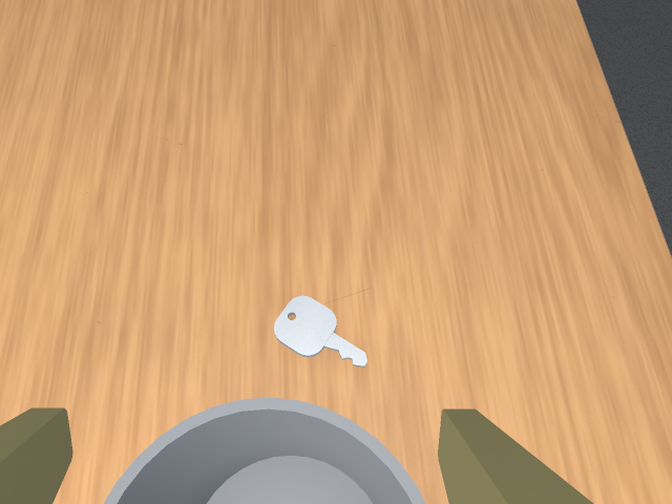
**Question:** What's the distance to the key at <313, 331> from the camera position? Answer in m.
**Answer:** Approx. 0.255 meters.

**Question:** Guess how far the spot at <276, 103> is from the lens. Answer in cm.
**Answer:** Approx. 32.0 centimeters.

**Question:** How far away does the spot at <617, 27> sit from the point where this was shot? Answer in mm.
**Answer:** Approx. 1354 millimeters.

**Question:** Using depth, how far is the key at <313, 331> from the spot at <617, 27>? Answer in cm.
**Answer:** Approx. 141.1 centimeters.

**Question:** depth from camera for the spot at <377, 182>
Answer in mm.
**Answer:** Approx. 296 millimeters.

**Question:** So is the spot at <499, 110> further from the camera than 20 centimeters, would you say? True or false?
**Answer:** True.

